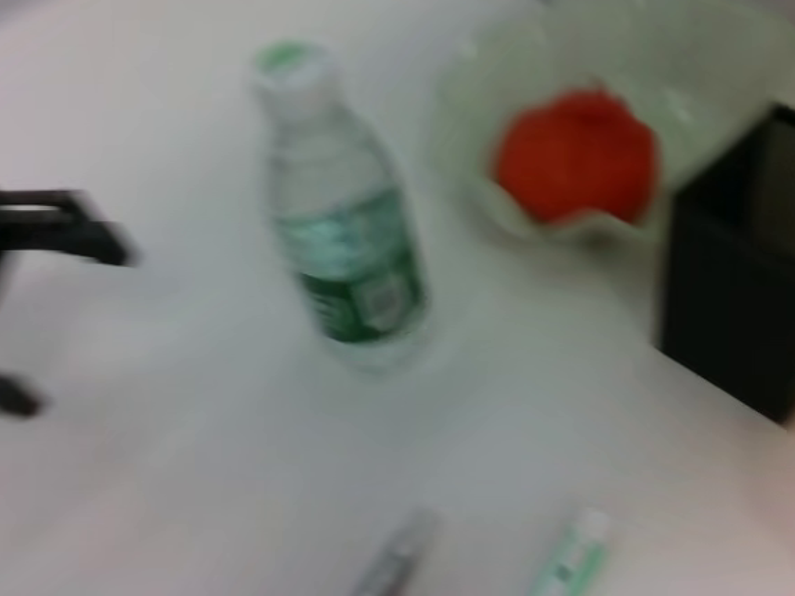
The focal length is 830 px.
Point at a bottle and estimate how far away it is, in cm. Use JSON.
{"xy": [343, 228], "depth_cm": 35.1}
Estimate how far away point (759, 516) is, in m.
0.345
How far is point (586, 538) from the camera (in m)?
0.349
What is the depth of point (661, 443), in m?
0.373
